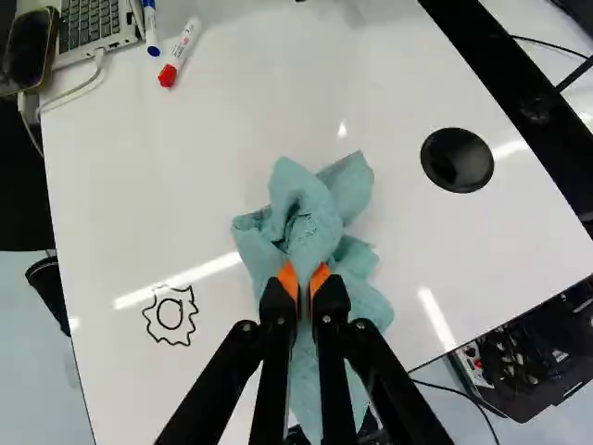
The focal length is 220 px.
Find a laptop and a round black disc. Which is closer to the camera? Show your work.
Laptop: at (92, 23), depth: about 33.2 cm
Round black disc: at (458, 158), depth: about 27.4 cm
Comparison: 27.4 < 33.2
Answer: round black disc
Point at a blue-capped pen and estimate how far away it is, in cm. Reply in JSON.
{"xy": [152, 29], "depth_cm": 32.3}
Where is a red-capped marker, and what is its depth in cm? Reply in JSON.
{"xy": [180, 53], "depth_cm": 31.1}
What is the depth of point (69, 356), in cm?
97.7
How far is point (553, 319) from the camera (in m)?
0.716
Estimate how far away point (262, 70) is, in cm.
31.5
